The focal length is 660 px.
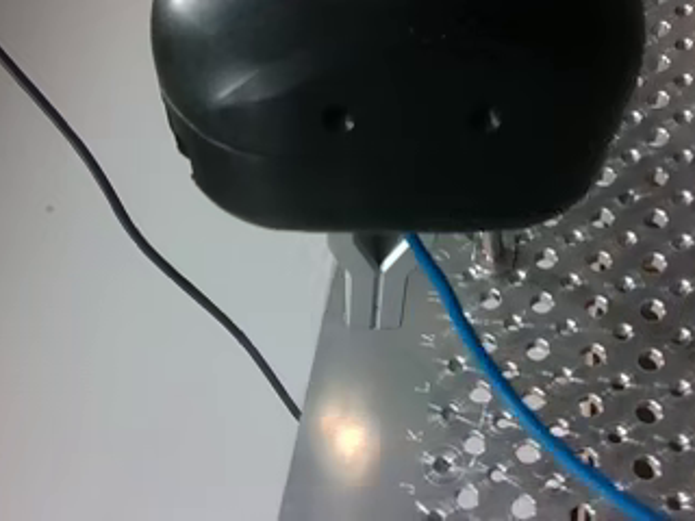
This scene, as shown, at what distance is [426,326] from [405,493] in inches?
2.70

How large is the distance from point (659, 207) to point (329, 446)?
6.56 inches

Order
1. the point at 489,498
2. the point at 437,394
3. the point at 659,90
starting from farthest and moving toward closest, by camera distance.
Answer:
the point at 659,90 → the point at 437,394 → the point at 489,498

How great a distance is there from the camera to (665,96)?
29.6 cm

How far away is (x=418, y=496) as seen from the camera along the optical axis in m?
0.25

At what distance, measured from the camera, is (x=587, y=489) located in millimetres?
237

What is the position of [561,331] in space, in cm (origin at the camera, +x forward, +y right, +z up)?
(26.7, 8.6, -2.8)

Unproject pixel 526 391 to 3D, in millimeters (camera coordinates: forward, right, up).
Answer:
(258, 70, -51)

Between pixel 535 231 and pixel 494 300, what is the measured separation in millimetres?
35

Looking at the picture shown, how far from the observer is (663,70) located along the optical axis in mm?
302

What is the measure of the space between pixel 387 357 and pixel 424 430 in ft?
0.12

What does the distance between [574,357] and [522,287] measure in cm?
3.5

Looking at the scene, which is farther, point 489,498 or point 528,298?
point 528,298

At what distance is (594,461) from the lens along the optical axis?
24.1 centimetres

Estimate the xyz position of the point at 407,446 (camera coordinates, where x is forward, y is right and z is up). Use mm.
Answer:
(260, 24, -74)

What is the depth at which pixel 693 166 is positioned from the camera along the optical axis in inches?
10.96

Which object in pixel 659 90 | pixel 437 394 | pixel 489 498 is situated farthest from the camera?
pixel 659 90

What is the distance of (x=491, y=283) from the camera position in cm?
28.0

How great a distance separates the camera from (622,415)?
24.4 centimetres

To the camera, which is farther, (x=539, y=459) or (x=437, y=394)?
(x=437, y=394)

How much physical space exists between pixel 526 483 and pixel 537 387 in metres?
0.04

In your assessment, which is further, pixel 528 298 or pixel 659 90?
pixel 659 90

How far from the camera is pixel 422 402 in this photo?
0.27 m
